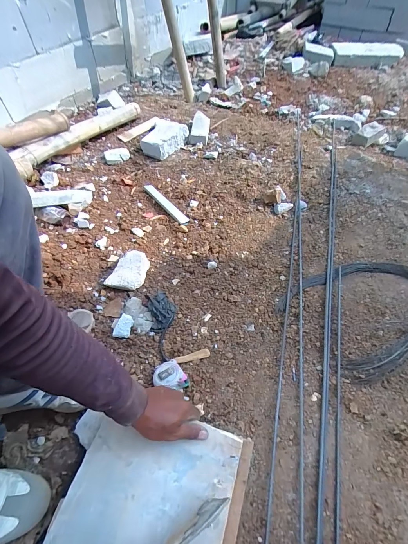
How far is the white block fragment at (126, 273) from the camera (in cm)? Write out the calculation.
Edges: (142, 252), (116, 289)
Actual size ~ 12.4 cm
Apparent size = sqrt((142 - 116)**2 + (289 - 252)**2) = 45 px
Focal length ~ 260 px
Distance = focal length * actual size / apparent size = 260 * 12.4 / 45 = 71.6 cm
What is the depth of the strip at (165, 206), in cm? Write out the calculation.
Edges: (144, 185), (187, 224)
Actual size ~ 20.9 cm
Apparent size = sqrt((187 - 144)**2 + (224 - 185)**2) = 58 px
Distance = focal length * actual size / apparent size = 260 * 20.9 / 58 = 93.7 cm
